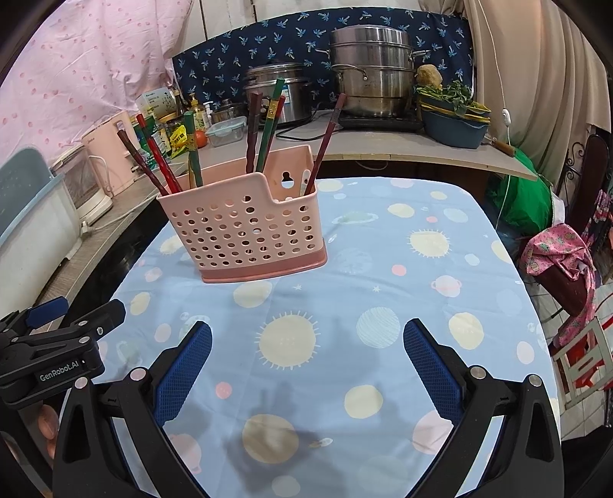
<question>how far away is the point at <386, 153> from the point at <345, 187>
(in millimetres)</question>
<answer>approx 167 millimetres</answer>
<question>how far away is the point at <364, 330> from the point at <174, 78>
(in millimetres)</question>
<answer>approx 1429 millimetres</answer>
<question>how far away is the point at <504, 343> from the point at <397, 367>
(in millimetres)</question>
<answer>approx 136 millimetres</answer>
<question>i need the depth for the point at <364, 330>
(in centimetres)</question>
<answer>It's roughly 23.7 centimetres from the lens.</answer>
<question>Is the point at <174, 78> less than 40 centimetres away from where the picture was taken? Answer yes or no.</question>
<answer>No</answer>
